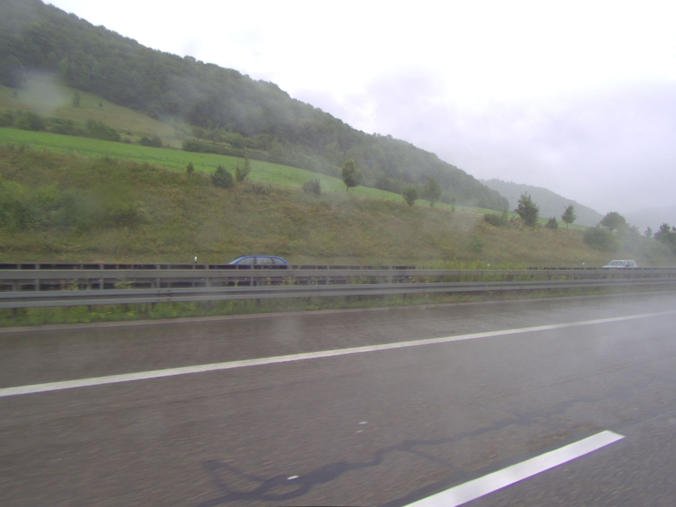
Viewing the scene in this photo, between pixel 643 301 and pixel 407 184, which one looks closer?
pixel 643 301

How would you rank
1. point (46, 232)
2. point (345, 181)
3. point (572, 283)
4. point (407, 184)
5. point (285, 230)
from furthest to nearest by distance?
point (407, 184)
point (345, 181)
point (285, 230)
point (46, 232)
point (572, 283)

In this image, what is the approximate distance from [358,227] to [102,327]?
3923 cm

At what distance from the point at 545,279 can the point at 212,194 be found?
110 ft

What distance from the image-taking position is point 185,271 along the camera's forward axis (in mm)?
9956

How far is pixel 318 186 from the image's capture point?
53.2 m

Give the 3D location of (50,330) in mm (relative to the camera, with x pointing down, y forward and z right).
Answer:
(1523, 8339, -5932)

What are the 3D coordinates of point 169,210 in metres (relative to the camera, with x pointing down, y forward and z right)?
(-3.67, 36.23, -14.90)

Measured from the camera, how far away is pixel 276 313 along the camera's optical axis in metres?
11.0

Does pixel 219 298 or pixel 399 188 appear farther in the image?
pixel 399 188

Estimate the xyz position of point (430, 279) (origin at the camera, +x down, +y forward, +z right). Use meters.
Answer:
(0.91, 15.58, 3.42)

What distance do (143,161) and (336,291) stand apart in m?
39.2

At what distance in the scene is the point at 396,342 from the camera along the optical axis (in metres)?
7.37

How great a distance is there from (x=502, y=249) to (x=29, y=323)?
54.9 meters

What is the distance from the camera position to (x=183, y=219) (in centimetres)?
3602

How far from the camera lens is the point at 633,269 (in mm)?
22809

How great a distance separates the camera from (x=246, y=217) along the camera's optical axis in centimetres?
3973

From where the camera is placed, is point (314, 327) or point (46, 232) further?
point (46, 232)

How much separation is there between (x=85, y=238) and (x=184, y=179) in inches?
643

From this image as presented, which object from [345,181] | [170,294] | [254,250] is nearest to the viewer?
[170,294]

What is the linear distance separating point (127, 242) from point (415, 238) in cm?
3097

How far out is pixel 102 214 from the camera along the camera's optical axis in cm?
3247

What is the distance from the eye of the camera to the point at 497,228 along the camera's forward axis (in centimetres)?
6467
